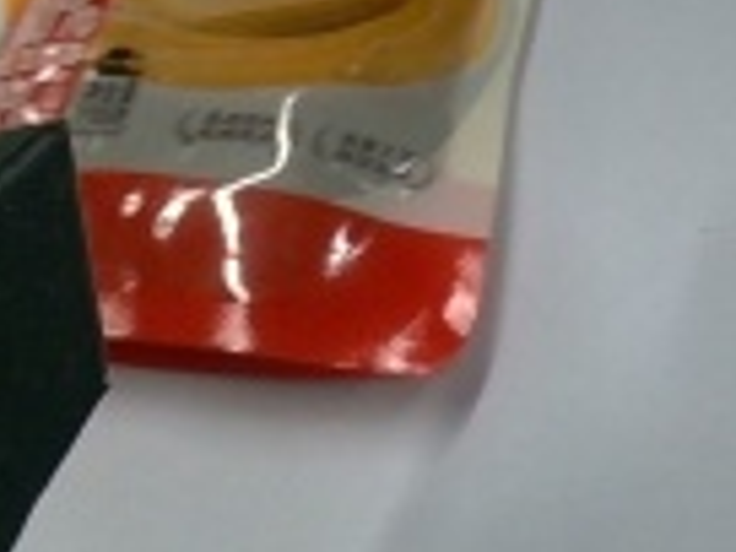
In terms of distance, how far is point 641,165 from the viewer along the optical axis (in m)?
0.170

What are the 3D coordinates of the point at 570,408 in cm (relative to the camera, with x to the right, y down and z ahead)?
(2.7, 1.7, 15.3)

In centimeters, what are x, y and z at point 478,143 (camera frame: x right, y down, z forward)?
(1.6, -1.9, 16.6)

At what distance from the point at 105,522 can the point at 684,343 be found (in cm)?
7.9

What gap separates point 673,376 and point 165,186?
0.235ft

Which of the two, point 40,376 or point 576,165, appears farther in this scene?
point 576,165

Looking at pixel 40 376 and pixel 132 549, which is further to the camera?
pixel 132 549

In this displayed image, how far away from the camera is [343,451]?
15.5 centimetres

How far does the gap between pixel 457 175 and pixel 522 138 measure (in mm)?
19

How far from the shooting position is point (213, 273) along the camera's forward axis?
6.10 inches

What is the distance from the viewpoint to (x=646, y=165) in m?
0.170

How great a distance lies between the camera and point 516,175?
172mm

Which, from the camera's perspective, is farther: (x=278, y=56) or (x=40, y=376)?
(x=278, y=56)

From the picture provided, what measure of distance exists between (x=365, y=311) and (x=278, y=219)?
17 mm

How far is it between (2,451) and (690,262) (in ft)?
0.334

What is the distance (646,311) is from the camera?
0.158 metres

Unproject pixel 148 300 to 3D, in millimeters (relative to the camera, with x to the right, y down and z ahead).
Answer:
(-28, 3, 156)

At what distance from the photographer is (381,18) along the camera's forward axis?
0.170m

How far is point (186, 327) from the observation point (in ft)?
0.505

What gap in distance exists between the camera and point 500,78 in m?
0.174

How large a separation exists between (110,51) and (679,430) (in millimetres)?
95
